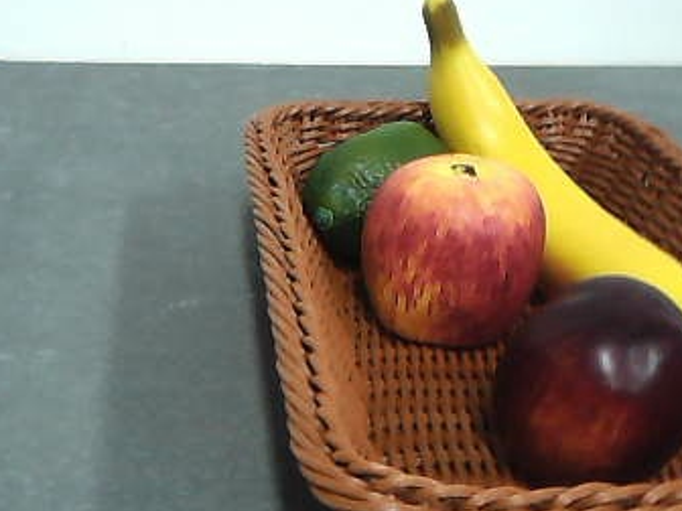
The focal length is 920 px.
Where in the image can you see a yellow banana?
(538, 181)

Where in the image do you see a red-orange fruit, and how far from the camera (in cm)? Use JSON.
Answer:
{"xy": [453, 248], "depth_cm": 33.3}

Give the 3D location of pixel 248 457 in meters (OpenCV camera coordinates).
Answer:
(-0.032, 0.070, 0.313)

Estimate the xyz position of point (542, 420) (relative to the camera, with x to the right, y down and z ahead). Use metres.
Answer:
(0.061, 0.050, 0.279)

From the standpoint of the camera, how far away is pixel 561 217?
387mm

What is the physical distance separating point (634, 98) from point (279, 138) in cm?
37.7

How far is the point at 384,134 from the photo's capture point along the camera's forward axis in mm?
420

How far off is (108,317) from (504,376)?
177mm

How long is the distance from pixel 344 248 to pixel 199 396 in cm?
9.8

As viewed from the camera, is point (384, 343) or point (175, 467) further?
point (384, 343)

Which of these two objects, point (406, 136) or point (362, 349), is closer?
point (362, 349)

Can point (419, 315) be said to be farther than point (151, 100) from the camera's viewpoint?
No

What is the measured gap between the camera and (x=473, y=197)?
33.6 centimetres

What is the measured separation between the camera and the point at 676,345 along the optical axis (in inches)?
10.84

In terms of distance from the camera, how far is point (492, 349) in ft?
1.21

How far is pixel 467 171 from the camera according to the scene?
1.155ft

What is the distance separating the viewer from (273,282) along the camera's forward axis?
0.984 feet

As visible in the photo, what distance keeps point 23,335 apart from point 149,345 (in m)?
0.05

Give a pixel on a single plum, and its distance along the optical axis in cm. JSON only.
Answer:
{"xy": [599, 378], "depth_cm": 26.9}

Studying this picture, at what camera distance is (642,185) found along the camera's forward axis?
0.43 meters
